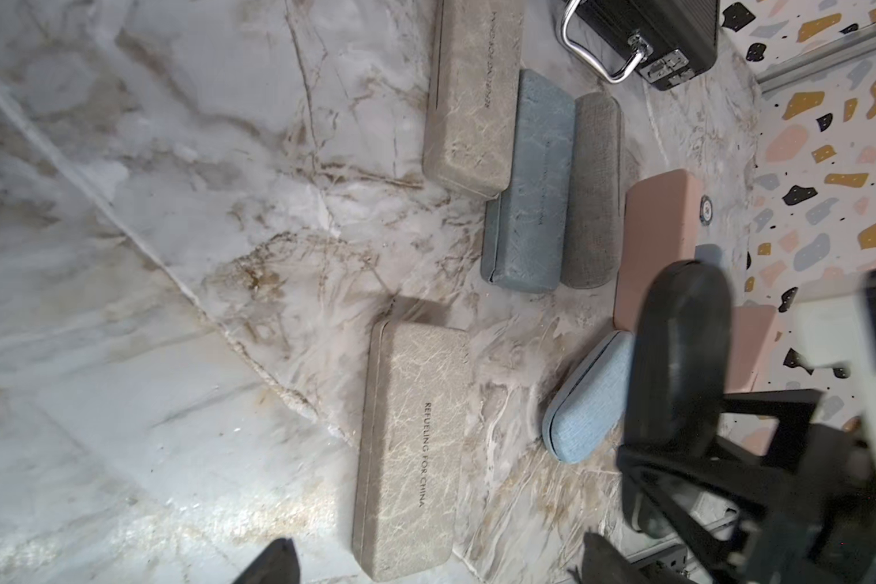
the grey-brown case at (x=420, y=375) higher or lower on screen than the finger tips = Higher
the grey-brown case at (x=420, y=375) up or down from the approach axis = Down
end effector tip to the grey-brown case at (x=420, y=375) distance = 16.6 centimetres
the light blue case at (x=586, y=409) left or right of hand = Right
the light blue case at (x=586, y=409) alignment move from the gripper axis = Right by 13.7 centimetres / down by 13.3 centimetres
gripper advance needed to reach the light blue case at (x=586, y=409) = 23.0 centimetres
